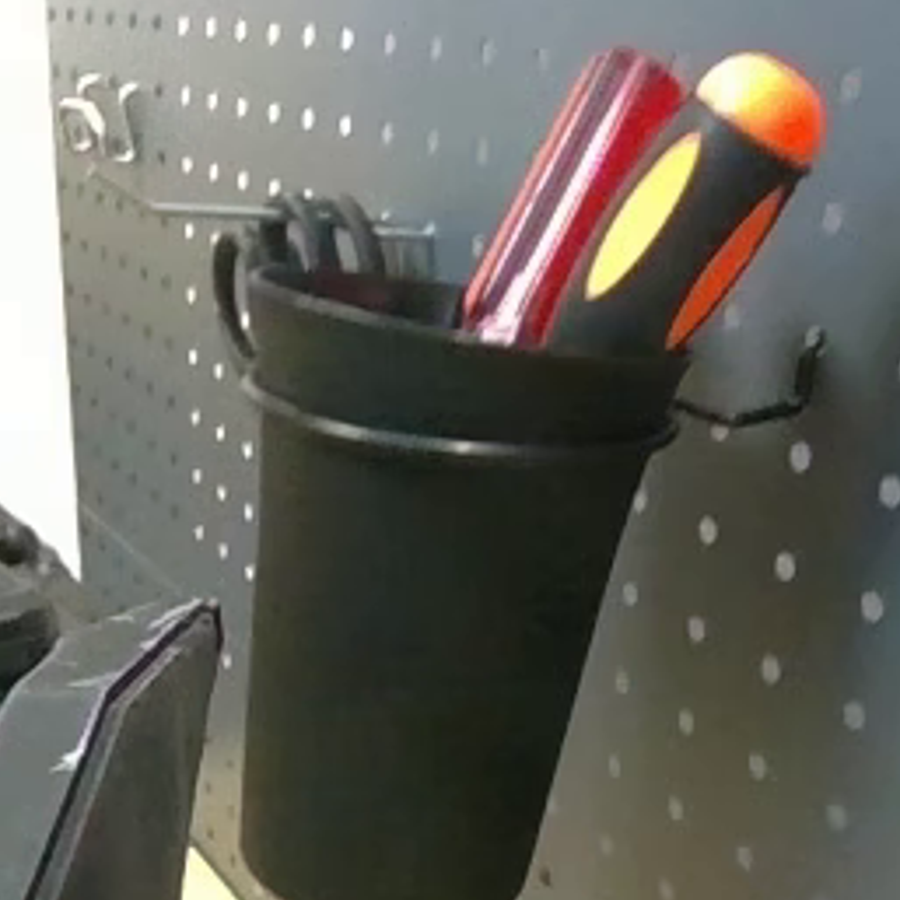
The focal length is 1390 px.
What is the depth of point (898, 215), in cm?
25.7
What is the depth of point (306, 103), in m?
0.431
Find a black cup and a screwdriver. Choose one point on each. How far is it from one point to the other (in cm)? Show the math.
Black cup: pixel (450, 478), depth ≈ 23.2 cm
Screwdriver: pixel (709, 187), depth ≈ 22.6 cm
Difference across the image ≈ 6.3 cm
Depth difference = 23.2 − 22.6 = 0.6 cm
Distance = √(difference across the image² + depth difference²) = √(6.3² + 0.6²) = 6.3 cm
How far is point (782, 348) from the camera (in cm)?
28.6
